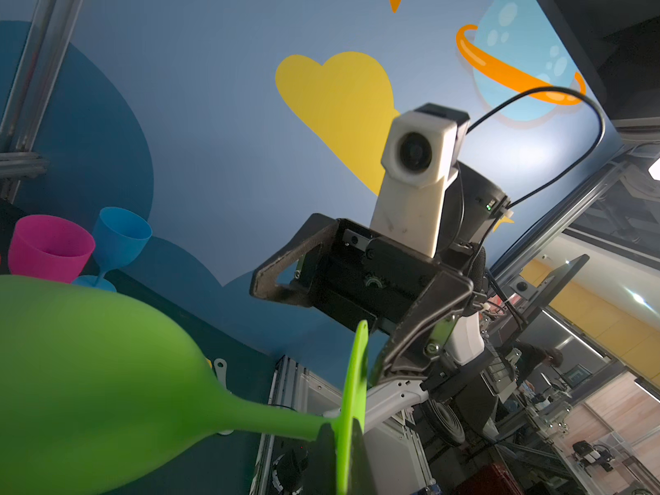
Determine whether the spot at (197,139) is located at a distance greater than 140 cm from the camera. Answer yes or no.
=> No.
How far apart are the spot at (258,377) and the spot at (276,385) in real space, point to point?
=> About 5.1 cm.
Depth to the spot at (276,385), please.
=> About 69.0 cm.
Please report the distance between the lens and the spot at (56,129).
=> About 60.1 cm.
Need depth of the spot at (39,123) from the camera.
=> About 59.5 cm.
